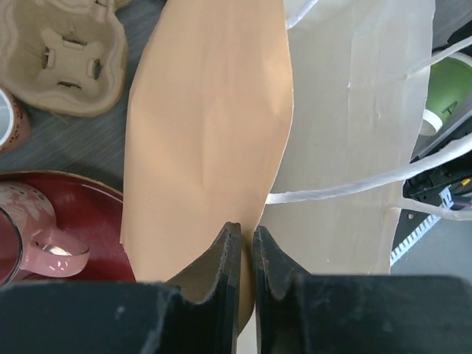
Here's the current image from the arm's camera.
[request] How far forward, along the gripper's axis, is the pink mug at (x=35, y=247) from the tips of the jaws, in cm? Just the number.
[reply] 4.1
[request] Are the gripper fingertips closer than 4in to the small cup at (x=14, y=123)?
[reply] nope
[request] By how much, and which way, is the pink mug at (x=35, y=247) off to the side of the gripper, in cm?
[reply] 17.0 left
